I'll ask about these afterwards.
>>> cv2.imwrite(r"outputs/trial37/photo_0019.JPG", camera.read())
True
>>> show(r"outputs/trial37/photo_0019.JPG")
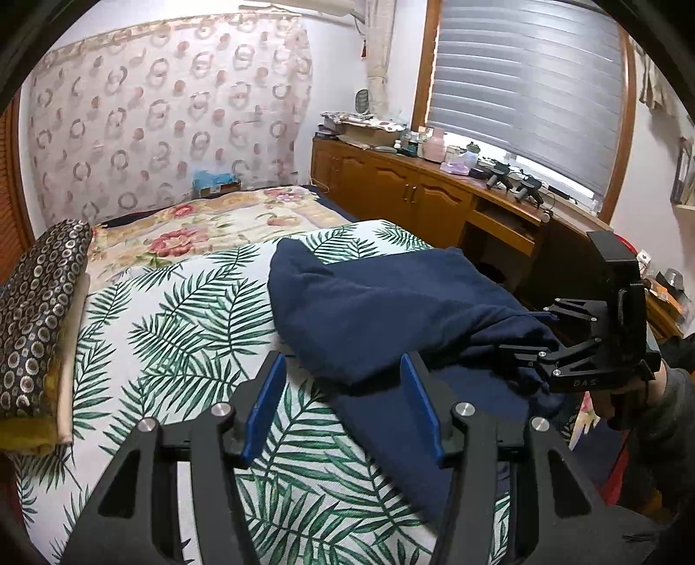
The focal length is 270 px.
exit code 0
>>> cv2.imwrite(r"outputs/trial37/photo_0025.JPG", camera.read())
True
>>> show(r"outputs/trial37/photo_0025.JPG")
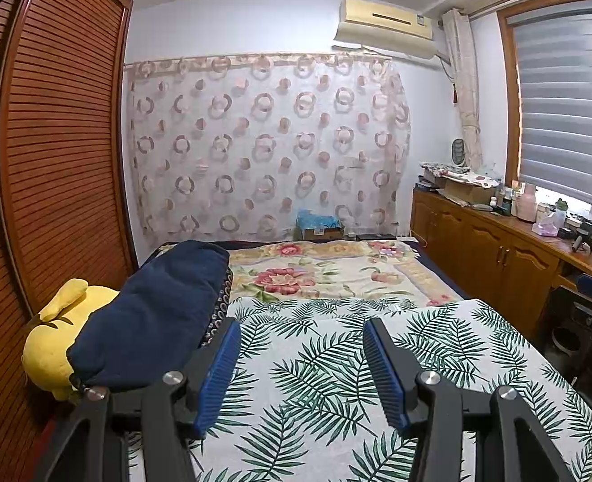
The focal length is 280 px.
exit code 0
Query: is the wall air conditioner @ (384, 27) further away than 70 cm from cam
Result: Yes.
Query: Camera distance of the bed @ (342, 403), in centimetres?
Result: 30 cm.
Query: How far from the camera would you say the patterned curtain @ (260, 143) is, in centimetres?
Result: 199 cm.
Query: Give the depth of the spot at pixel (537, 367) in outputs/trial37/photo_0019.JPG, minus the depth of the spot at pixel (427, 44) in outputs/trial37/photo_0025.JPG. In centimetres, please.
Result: -150 cm.
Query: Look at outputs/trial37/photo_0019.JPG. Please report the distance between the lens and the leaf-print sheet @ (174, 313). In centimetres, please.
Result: 26 cm.
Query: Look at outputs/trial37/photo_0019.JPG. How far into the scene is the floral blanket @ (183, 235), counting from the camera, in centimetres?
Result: 95 cm.
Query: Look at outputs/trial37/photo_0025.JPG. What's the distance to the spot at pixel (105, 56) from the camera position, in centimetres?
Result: 76 cm.
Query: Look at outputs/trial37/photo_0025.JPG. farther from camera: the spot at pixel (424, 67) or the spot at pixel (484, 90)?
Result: The spot at pixel (424, 67).
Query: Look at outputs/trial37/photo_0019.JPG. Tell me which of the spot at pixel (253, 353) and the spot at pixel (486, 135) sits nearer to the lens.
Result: The spot at pixel (253, 353).
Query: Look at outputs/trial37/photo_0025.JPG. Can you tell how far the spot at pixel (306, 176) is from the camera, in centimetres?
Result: 212 cm.
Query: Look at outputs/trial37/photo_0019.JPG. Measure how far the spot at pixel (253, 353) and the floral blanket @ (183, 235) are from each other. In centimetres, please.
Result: 96 cm.
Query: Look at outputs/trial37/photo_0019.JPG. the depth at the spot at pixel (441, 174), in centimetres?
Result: 128 cm.
